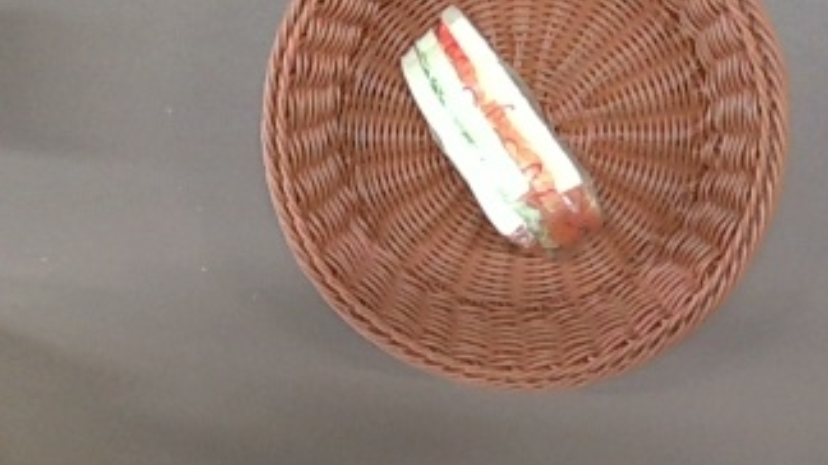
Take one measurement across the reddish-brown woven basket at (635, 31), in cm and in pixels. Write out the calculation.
Actual span ≈ 28.8 cm
Edge pixels: (264, 122), (785, 122)
Apparent span = 785 - 264 = 521 px
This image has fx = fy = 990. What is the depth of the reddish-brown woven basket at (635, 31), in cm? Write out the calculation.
Distance from the camera = focal length × actual span / apparent span = 990 × 28.8 / 521 = 54.7 cm
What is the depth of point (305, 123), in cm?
56.9
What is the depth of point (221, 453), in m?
0.662
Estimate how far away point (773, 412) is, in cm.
64.3
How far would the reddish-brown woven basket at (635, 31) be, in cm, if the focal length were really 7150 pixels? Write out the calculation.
Distance from the camera = focal length × actual span / apparent span = 7150 × 28.8 / 521 = 395.2 cm
